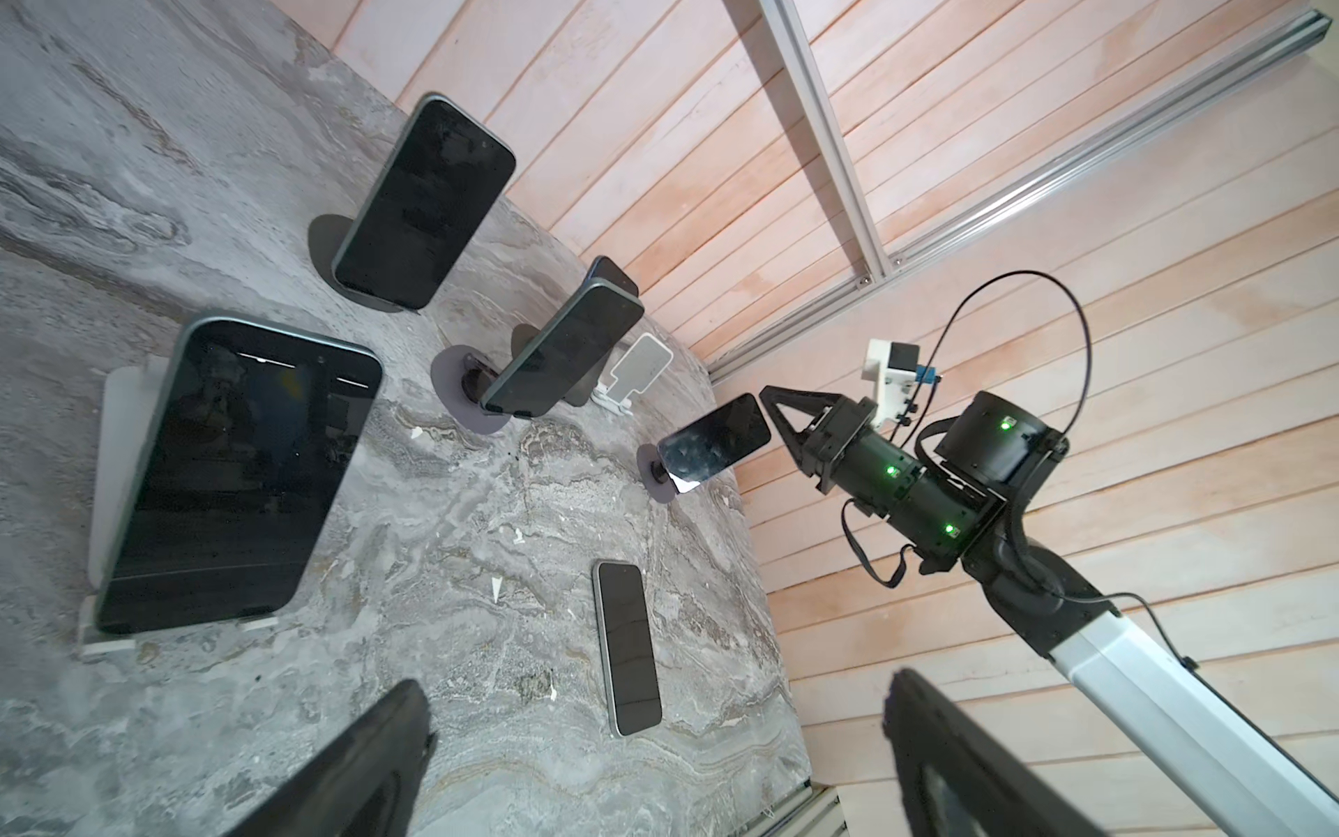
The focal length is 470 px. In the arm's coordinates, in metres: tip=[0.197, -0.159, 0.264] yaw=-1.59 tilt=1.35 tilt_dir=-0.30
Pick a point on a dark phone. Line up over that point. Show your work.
Dark phone: pixel (621, 597)
Spot straight below the gripper: (207, 820)
Gap right in the picture ≈ 0.256 m
Gap up in the picture ≈ 0.186 m
Picture right, in the arm's axes = (cos(yaw), sin(yaw)) = (cos(-1.59), sin(-1.59)) = (-0.019, -1.000)
Picture up, in the arm's axes = (-sin(yaw), cos(yaw)) = (1.000, -0.019)
Move = gap right × picture right + gap up × picture up = 0.256 × (-0.019, -1.000) + 0.186 × (1.000, -0.019) = (0.181, -0.260) m
Target = tip + move = (0.197, -0.159) + (0.181, -0.260) = (0.378, -0.419) m
Length of the move = √(0.181² + (-0.260)²) = 0.317 m
Lined up before the move (within 0.02 m)? 0.317 ≥ 0.02, so no
